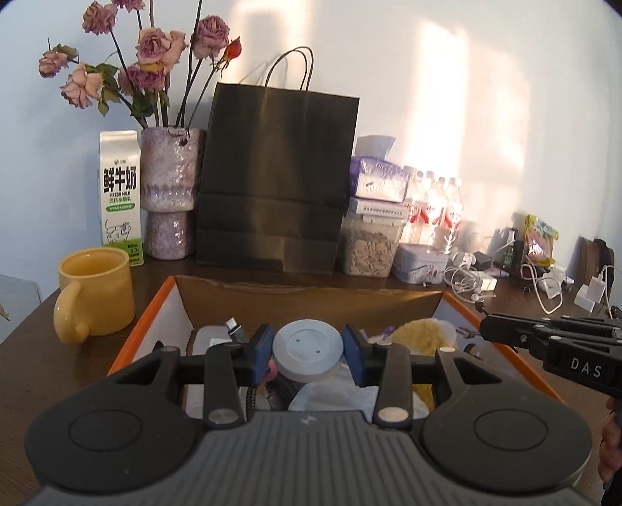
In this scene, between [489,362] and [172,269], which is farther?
[172,269]

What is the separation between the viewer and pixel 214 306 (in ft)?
0.995

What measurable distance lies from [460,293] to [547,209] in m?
0.578

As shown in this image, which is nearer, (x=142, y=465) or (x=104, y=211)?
(x=142, y=465)

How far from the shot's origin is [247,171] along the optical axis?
476 millimetres

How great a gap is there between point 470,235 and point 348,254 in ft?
1.119

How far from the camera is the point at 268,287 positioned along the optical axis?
1.009 ft

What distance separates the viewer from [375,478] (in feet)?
0.132

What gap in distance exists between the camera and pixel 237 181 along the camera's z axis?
479 millimetres

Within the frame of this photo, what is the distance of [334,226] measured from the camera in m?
0.519

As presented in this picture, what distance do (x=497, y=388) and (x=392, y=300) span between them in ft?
0.909

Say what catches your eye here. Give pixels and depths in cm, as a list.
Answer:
- orange box (148, 311): 21.5 cm
- black paper bag (278, 179): 48.7 cm
- round grey lid (308, 350): 12.8 cm
- white cloth (334, 393): 19.0 cm
- yellow mug (95, 294): 24.7 cm

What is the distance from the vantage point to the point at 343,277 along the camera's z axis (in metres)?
0.542

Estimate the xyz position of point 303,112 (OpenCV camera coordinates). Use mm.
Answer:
(-10, -254, 457)

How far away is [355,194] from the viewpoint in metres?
0.485

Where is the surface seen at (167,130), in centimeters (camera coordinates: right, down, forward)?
(-23.6, -21.4, 40.9)

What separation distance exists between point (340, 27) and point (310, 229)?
46.4cm

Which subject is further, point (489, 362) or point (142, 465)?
point (489, 362)
